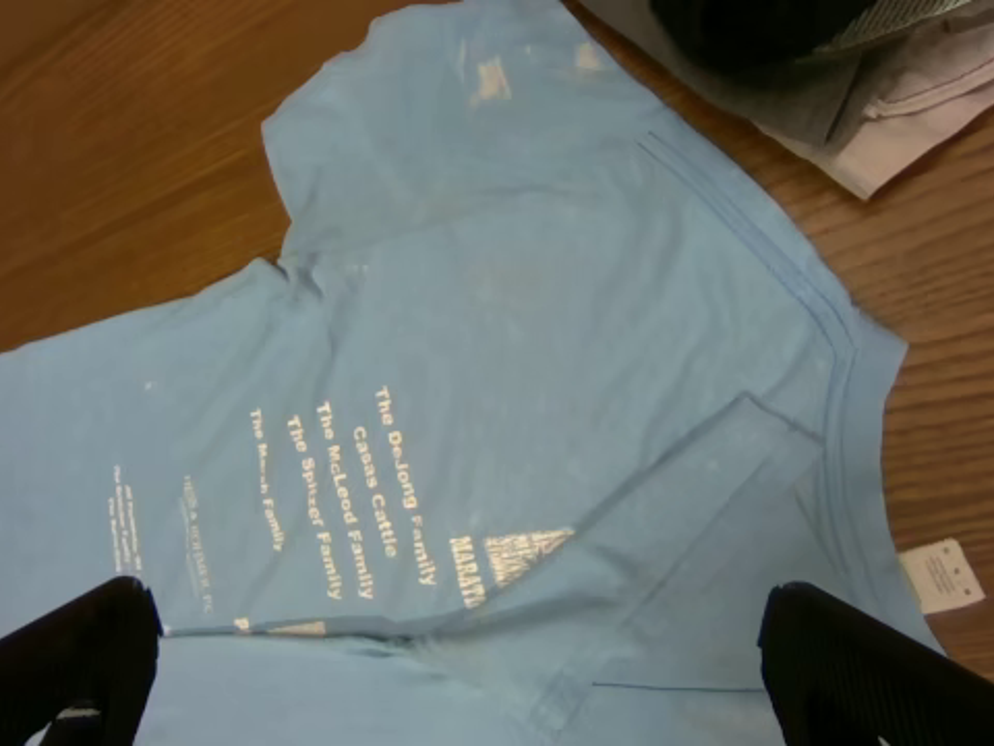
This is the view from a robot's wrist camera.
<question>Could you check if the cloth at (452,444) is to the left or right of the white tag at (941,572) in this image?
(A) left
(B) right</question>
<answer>(A) left</answer>
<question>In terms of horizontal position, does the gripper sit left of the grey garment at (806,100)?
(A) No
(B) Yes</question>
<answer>(B) Yes</answer>
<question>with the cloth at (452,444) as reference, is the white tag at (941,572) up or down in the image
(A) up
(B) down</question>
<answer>(B) down</answer>
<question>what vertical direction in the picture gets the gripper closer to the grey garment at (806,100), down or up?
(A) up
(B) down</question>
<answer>(A) up</answer>
